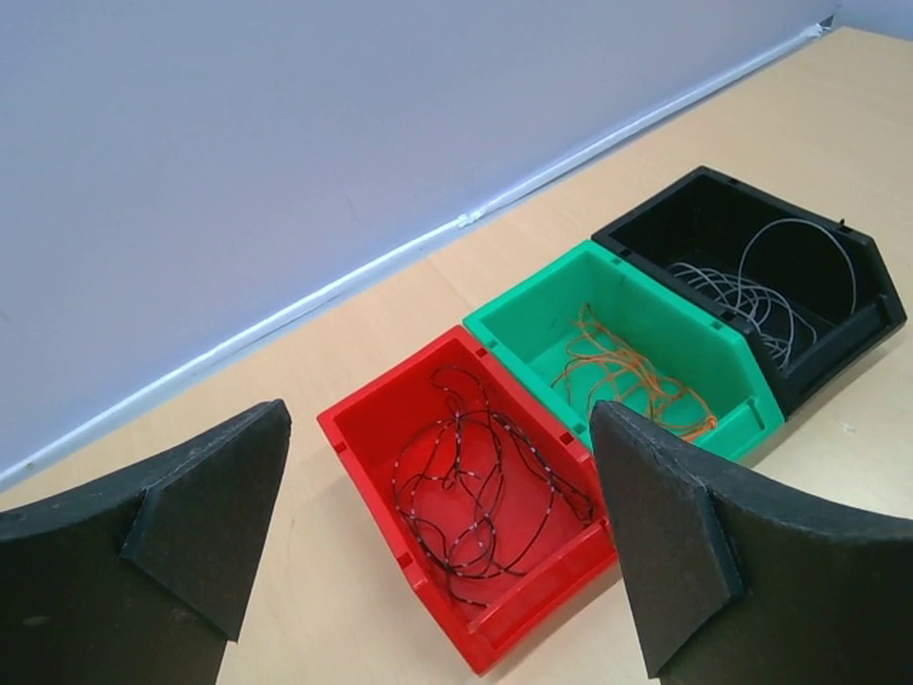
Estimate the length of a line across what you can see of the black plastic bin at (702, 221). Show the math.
True size ≈ 18.2 cm
Edges: (674, 184), (860, 355)
Apparent size = √((860 - 674)² + (355 - 184)²) = 253 px
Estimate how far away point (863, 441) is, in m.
0.356
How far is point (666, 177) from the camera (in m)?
0.571
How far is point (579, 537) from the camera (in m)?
0.313
